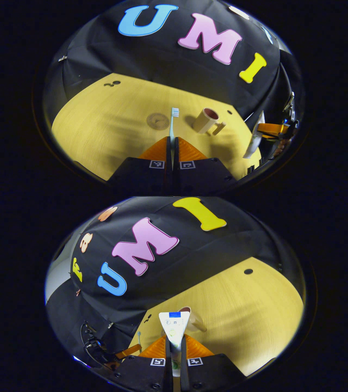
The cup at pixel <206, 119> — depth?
0.287 meters
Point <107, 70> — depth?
0.496 meters
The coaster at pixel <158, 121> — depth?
0.332 meters
